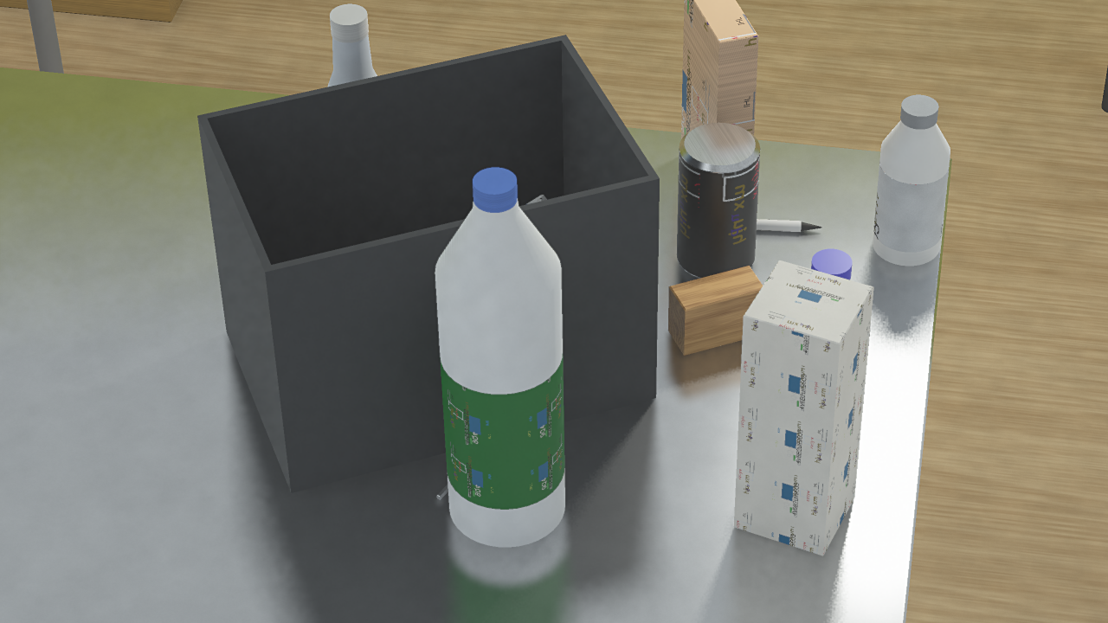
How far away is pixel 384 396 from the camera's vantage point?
1.87 m

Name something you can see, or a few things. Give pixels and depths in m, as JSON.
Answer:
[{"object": "block", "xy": [711, 309], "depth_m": 1.991}, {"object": "can", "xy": [717, 199], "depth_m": 2.023}]

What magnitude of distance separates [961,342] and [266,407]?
1.25 m

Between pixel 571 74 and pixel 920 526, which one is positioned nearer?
pixel 571 74

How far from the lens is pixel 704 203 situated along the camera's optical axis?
2029mm

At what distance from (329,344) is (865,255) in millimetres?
519

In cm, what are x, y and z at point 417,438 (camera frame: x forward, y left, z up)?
(191.3, 10.5, -9.7)

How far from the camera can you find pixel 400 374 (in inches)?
73.42

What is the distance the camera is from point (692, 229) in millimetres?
2053

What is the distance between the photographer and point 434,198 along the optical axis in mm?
2026

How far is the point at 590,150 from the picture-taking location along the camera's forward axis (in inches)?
77.38

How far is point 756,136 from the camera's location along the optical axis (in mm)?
3268

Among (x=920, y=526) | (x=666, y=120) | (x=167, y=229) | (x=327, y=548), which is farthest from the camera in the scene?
(x=666, y=120)

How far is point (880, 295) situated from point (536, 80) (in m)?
0.34

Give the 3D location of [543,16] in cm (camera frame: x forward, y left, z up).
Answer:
(348.9, 1.5, 41.4)

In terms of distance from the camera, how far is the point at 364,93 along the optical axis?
6.351 feet

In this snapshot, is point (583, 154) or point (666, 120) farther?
point (666, 120)

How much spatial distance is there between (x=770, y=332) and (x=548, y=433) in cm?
18.5
